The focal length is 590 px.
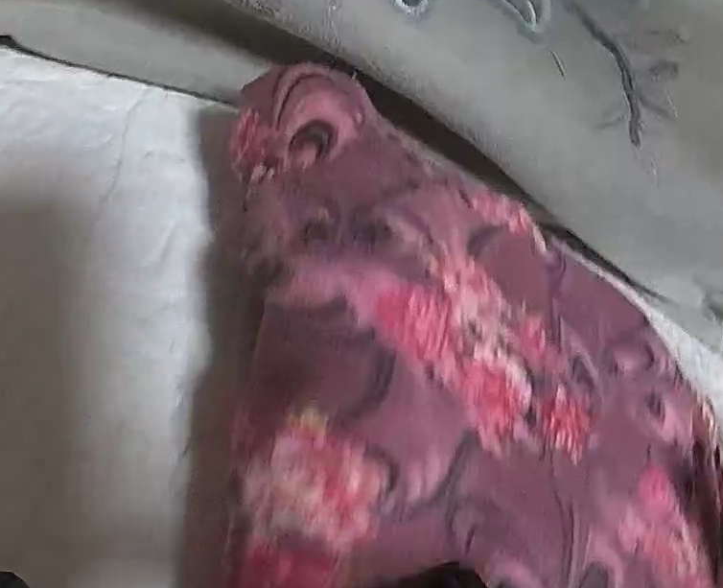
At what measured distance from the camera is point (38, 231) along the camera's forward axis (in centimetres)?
15.4

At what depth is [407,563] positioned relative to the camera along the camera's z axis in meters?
0.111

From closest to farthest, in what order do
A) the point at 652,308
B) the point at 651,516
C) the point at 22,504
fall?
the point at 22,504, the point at 651,516, the point at 652,308

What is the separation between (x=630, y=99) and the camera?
0.216 meters

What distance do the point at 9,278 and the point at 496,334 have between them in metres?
0.133

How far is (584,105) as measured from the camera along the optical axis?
217 millimetres

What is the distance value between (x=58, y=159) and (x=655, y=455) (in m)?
0.224

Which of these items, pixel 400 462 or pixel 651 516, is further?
pixel 651 516

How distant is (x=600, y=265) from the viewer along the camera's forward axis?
290mm

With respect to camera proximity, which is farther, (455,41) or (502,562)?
(455,41)

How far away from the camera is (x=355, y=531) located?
0.111 metres

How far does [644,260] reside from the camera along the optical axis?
0.277 m

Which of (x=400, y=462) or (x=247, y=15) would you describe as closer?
(x=400, y=462)

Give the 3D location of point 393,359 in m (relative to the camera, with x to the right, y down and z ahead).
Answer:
(0.007, 0.014, 0.133)

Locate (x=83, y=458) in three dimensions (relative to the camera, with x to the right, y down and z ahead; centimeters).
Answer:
(-6.7, 3.9, 12.9)

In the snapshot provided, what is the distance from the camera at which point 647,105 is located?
218 millimetres

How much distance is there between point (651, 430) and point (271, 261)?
14.5 centimetres

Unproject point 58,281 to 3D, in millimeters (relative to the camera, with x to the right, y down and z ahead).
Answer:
(-83, -6, 149)

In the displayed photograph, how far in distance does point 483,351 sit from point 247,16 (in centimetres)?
13.8

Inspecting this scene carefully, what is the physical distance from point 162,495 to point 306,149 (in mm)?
102

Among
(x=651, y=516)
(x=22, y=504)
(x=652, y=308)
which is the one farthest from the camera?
(x=652, y=308)

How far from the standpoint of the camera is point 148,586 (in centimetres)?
12.0

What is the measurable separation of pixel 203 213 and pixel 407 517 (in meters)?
0.118
